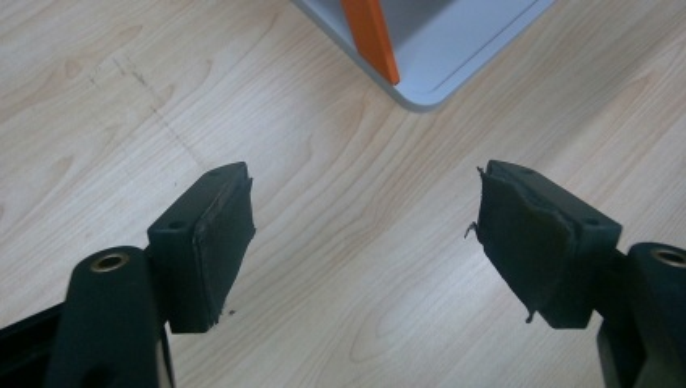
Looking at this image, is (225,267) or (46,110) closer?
(225,267)

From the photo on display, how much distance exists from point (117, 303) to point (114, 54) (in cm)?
26.9

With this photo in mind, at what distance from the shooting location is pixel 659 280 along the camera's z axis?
60 mm

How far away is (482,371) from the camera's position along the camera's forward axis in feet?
0.721

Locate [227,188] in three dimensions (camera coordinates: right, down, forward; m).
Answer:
(-0.030, -0.002, 0.090)

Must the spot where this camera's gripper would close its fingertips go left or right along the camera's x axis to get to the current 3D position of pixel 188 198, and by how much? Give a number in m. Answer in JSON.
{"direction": "left", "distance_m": 0.042}

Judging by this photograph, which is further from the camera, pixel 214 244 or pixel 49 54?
pixel 49 54

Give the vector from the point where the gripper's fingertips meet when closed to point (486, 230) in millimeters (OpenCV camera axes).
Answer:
(37, 15, -5)

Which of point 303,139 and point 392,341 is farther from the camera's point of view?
point 303,139

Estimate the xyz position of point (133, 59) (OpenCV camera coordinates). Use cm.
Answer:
(-15.6, -10.1, 26.0)

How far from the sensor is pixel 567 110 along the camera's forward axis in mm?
271

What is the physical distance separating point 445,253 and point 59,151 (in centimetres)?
27.3

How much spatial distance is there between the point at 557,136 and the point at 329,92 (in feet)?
0.577

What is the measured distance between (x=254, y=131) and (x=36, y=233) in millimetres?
154

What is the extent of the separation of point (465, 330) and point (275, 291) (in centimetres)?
12.4

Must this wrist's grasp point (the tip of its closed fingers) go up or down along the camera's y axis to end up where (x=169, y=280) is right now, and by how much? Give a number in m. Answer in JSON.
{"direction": "down", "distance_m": 0.023}

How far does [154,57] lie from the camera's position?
0.261 metres

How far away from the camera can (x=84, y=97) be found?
0.819 feet

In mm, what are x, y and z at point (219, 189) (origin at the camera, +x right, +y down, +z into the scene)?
(-31, -1, 89)

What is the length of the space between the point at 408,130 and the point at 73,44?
10.13 inches

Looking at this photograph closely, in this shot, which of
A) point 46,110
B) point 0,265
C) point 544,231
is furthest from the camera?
point 46,110

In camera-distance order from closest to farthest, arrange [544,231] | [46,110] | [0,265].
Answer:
[544,231] < [0,265] < [46,110]

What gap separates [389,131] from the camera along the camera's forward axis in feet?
0.845

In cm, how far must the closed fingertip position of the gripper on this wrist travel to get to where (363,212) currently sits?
13.5

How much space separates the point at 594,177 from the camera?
0.258 metres

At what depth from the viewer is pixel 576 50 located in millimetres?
286

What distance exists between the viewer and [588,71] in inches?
11.07
